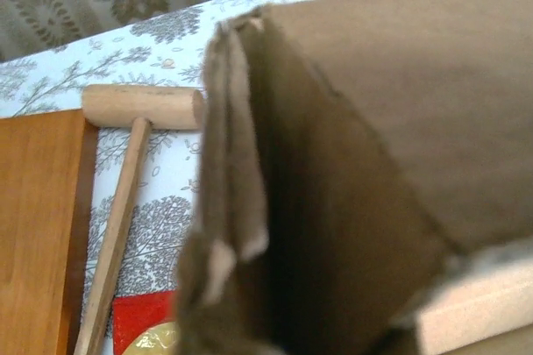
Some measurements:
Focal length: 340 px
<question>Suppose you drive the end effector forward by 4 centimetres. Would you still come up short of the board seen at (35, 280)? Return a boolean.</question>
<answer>true</answer>
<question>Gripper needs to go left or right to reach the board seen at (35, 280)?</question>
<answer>Left for the board seen at (35, 280).</answer>
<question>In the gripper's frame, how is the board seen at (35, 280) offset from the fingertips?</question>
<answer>The gripper should go 13.2 centimetres to the left, 3.8 centimetres down and 7.3 centimetres forward.</answer>
